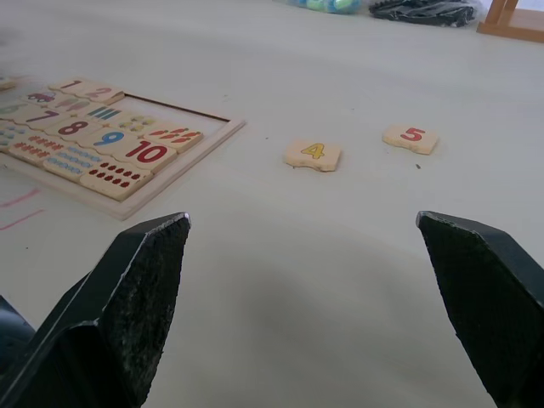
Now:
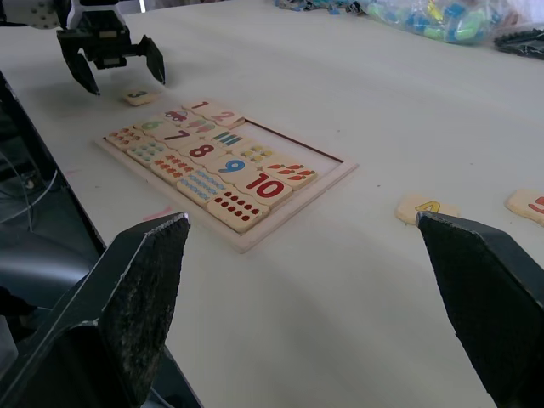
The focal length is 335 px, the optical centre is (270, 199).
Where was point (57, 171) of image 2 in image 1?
out of view
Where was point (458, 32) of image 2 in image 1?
[337, 2]
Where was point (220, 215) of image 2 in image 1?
[95, 186]
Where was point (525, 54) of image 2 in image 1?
[395, 19]
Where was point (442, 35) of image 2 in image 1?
[323, 6]
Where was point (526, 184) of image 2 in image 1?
[399, 120]
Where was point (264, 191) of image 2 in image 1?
[146, 157]
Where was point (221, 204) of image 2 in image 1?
[96, 175]
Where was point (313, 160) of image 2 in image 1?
[198, 122]
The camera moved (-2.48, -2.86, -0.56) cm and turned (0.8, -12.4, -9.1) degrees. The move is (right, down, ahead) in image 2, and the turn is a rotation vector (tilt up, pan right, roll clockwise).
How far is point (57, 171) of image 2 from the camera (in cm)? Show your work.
Same point in image 1: out of view, so can't triangulate
Depth ≈ 29.2 cm
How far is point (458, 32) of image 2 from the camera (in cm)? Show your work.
Same point in image 1: (337, 2)
Lens distortion: small
Corrected for the turn = (337, 2) rotated by (-0.8, 12.4, 9.1) degrees = (449, 13)
Shift in y = 13 − 32 = -19 px
Pixels from centre = 13 − 199 = -186 px
Depth = (focal length × move down − pixels from centre × move ahead) ÷ shift = (335 × (-2.86) − (-186) × (-0.56)) ÷ (-19) = (-958.1 − 104.16) ÷ (-19) = -1062.26 ÷ (-19) = 55.9 cm
